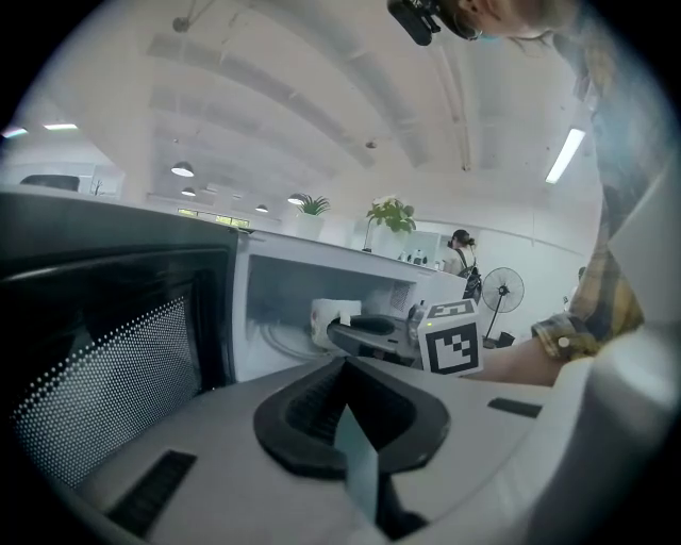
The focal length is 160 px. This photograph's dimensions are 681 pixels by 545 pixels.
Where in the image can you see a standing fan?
[502, 293]

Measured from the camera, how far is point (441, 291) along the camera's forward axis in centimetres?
30.0

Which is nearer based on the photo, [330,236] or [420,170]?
[420,170]

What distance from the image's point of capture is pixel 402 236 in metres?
0.33

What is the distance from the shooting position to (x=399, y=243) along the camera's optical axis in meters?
0.34

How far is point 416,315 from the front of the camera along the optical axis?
20.0 centimetres

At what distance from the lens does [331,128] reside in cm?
261.6

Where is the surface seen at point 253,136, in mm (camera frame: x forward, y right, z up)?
(2725, -2034, 3150)

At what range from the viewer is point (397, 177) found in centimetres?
358.9

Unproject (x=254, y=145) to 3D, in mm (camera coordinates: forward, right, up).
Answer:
(2983, -2127, 3127)

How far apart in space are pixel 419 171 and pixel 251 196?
4977 mm

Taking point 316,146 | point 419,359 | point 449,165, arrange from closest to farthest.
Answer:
point 419,359, point 449,165, point 316,146

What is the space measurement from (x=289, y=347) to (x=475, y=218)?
157.54 inches

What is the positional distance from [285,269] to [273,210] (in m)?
5.28

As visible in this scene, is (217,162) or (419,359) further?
(217,162)

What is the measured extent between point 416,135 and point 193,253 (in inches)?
147.66

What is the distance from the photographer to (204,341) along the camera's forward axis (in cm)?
12.9

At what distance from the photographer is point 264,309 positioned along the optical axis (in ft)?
1.32
